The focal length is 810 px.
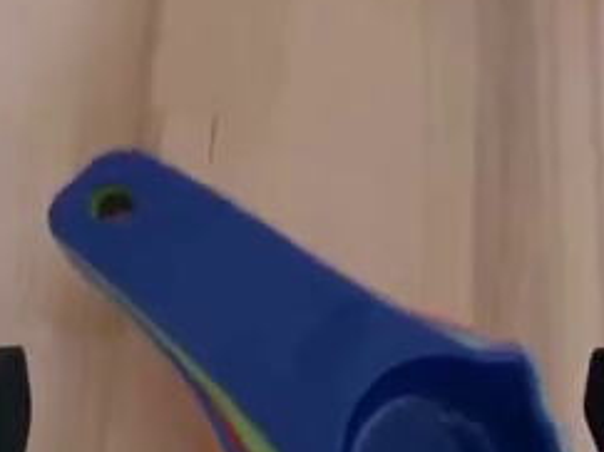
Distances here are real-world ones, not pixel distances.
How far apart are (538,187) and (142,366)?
0.152 metres

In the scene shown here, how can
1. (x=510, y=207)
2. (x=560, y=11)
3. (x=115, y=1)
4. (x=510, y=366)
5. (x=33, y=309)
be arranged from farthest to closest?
1. (x=560, y=11)
2. (x=510, y=207)
3. (x=115, y=1)
4. (x=33, y=309)
5. (x=510, y=366)

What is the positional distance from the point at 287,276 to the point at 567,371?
138 millimetres

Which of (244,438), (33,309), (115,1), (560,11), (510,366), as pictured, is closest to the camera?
(244,438)

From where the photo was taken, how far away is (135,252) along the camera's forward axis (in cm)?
16.9

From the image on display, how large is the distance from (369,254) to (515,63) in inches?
3.91

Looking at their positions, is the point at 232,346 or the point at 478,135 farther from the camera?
the point at 478,135

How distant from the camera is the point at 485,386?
0.598 feet

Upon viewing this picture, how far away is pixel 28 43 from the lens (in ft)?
0.796

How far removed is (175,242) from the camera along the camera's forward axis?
171 mm

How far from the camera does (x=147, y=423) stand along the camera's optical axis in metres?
0.220

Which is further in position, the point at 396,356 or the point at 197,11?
the point at 197,11

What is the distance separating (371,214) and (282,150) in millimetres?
36

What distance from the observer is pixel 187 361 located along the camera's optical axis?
0.529 ft

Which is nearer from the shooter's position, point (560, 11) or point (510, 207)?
point (510, 207)

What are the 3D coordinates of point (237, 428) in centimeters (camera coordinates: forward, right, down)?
(16.2, -1.3, 4.1)

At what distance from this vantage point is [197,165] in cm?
24.9

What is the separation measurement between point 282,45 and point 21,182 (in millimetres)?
99

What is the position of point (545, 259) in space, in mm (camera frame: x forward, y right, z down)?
(280, 82, 12)

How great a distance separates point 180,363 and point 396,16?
174mm

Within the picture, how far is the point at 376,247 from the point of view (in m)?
0.260

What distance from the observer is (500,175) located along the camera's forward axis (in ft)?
0.935

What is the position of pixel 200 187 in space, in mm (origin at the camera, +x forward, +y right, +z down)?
(178, -23, -8)
